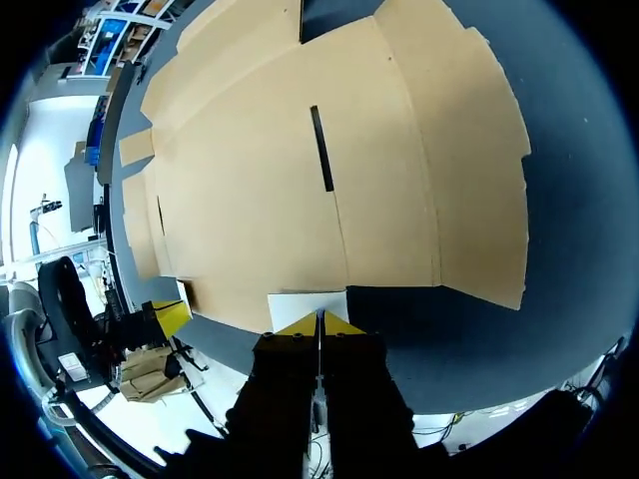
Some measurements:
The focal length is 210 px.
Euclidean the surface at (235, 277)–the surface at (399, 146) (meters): 0.126
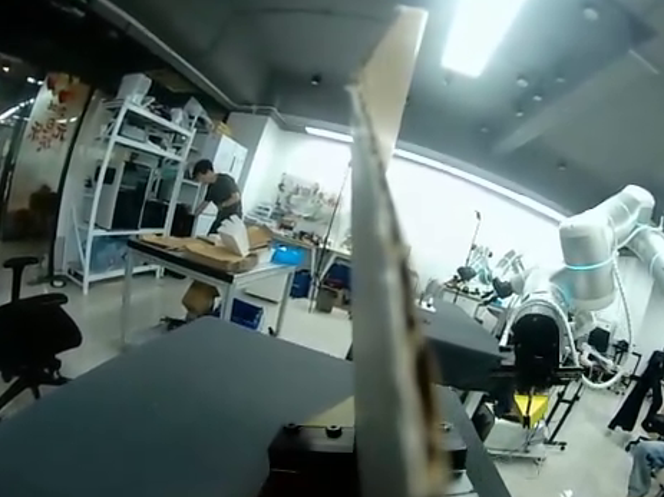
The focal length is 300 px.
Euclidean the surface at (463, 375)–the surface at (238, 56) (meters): 4.371
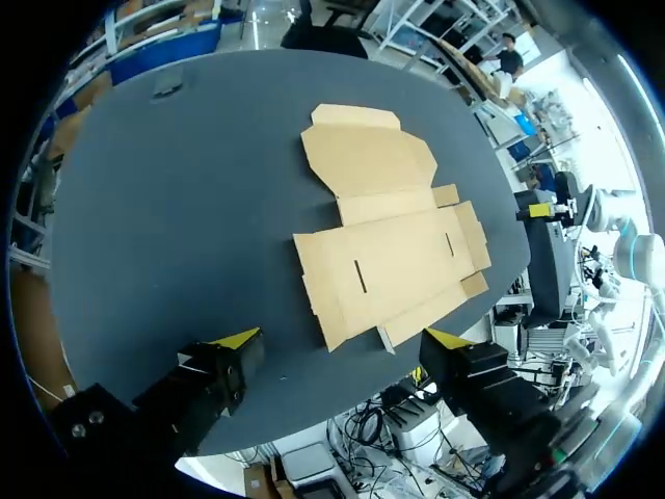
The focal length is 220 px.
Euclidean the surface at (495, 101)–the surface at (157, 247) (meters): 1.675
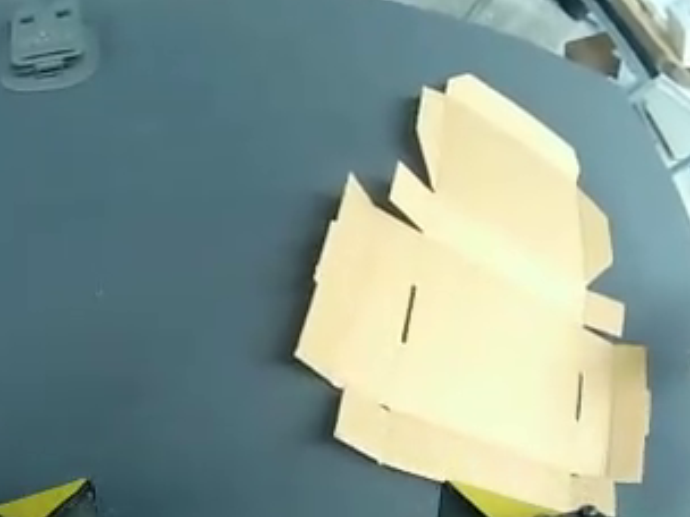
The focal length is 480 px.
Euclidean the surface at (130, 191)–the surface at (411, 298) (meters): 0.207
